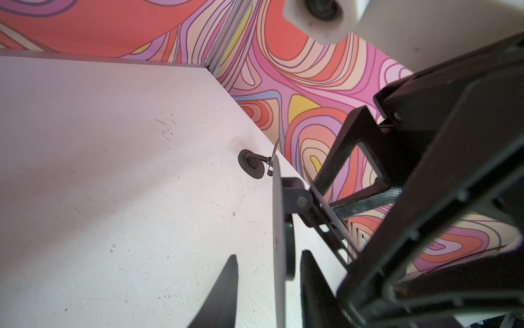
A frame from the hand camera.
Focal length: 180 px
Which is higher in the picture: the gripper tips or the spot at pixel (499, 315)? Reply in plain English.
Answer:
The gripper tips are higher in the picture.
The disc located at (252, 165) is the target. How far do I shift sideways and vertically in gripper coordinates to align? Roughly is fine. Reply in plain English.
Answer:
The in-plane displacement from the gripper axis to the disc located at (252, 165) amounts to 0.03 metres to the left and 0.13 metres down.
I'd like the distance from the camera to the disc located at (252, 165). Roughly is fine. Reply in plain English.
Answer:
The image puts the disc located at (252, 165) at a depth of 0.47 metres.
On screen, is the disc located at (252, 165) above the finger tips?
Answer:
Yes.
